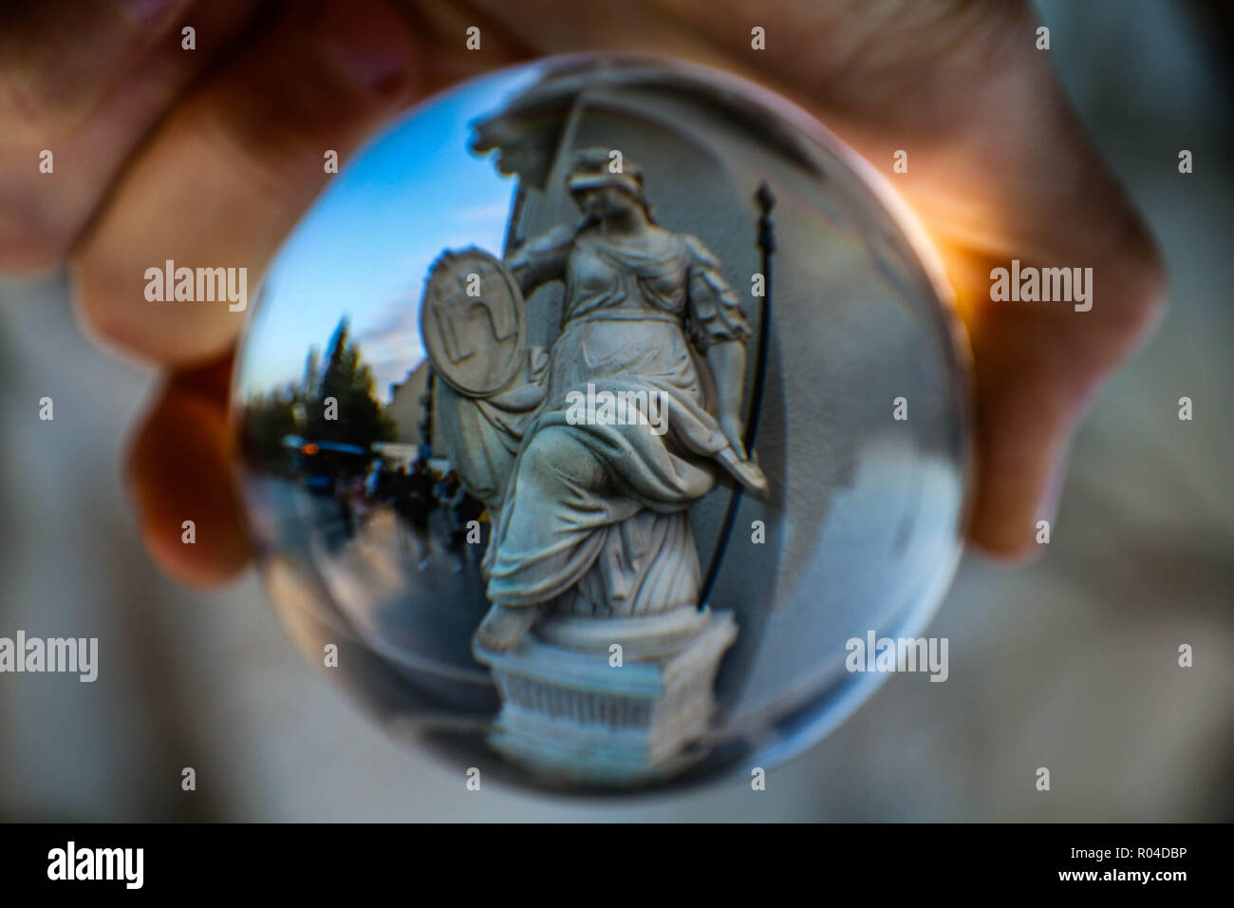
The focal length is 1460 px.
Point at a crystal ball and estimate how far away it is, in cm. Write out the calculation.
Pixel: (604, 426)
Edges: (303, 649), (900, 204)
Span in the image = sqrt((900 - 303)^2 + (649 - 204)^2) = 745 px
Actual span: about 8.0 cm
Depth = focal length * actual span / span in the image = 1460 * 8.0 / 745 = 15.7 cm
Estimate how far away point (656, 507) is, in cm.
14.9
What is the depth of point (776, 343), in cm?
15.3
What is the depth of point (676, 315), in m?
0.151
